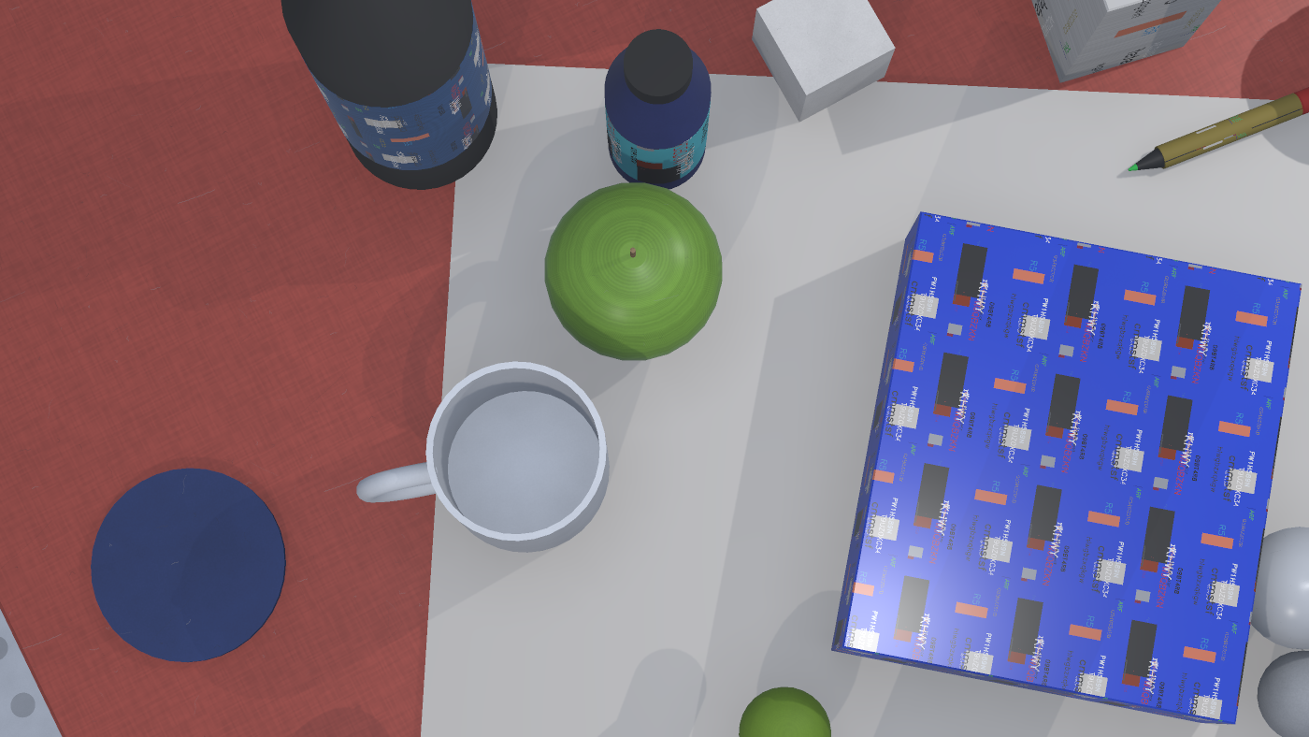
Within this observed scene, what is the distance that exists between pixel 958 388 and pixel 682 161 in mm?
168

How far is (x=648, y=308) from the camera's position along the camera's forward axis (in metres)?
0.986

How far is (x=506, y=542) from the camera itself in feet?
3.217

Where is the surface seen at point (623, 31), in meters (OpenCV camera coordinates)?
(-0.016, -0.168, 1.082)

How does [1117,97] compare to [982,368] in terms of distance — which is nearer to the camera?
[982,368]

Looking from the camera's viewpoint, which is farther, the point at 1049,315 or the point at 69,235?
the point at 69,235

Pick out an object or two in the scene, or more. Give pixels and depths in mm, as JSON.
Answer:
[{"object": "box", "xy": [1069, 469], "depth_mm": 984}, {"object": "block", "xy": [821, 50], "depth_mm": 1028}]

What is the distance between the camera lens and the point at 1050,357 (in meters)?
0.992

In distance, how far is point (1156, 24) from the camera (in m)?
1.018

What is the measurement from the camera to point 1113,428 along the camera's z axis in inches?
38.87

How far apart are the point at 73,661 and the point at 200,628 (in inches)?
2.49

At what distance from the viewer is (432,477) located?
0.968 metres

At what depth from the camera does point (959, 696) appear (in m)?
1.030

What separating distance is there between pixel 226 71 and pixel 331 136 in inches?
2.45

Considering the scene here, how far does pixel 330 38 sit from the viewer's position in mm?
864

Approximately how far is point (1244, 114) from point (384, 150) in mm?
419

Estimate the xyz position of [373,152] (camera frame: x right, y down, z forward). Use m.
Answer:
(-0.131, -0.100, 1.007)
